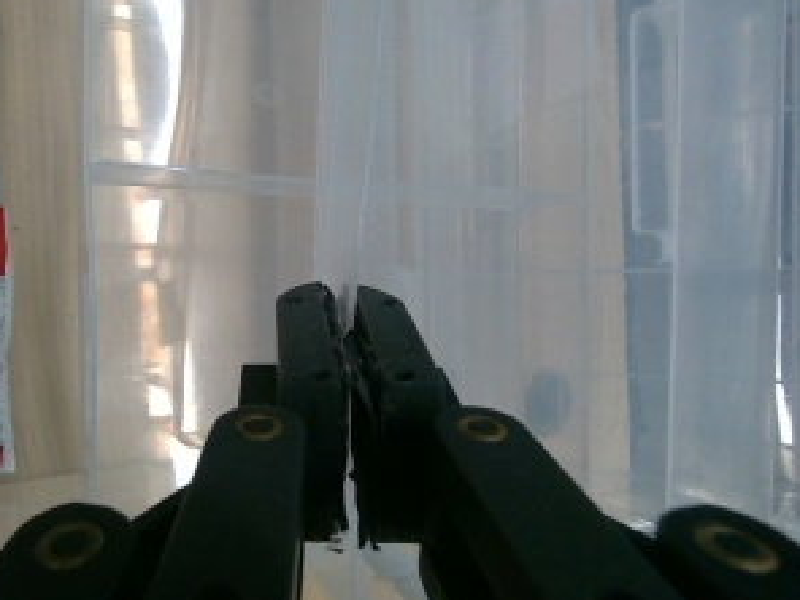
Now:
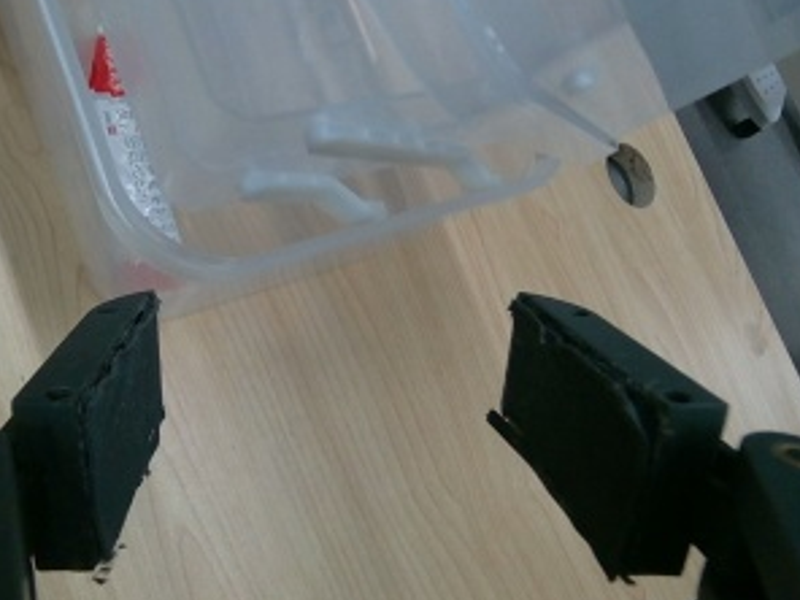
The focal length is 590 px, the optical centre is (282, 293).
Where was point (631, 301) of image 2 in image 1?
hidden
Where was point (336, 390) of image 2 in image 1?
hidden
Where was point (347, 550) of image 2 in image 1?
out of view
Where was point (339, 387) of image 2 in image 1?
hidden
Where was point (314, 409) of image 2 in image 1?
hidden
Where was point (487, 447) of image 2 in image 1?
out of view
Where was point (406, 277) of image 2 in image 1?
hidden
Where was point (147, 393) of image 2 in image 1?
on the gripper
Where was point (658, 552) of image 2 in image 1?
on the gripper
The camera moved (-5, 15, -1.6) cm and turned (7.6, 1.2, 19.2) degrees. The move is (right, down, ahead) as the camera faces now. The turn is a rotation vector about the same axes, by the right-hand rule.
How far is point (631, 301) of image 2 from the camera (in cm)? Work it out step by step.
Same point in image 1: hidden, so can't triangulate
Depth by eye: about 38.4 cm
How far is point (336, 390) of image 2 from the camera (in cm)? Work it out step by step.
Same point in image 1: hidden, so can't triangulate
Depth by eye: about 28.2 cm
